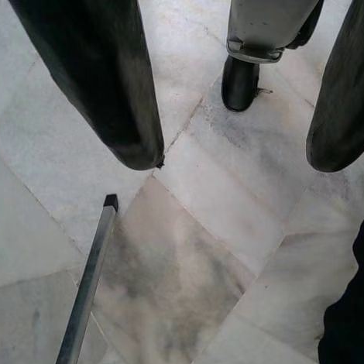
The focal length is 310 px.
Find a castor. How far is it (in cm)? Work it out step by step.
Position in the image: (238, 82)
Edge pixels: (221, 83), (257, 83)
Size in the image = 257 - 221 = 36 px
Real size ≈ 6.8 cm
Depth = focal length · real size / size in the image = 310 · 6.8 / 36 = 58.6 cm
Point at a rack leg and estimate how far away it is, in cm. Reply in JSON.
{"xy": [84, 302], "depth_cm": 43.9}
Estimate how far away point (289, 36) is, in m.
0.314
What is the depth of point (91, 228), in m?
0.641
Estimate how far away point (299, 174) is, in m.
0.639
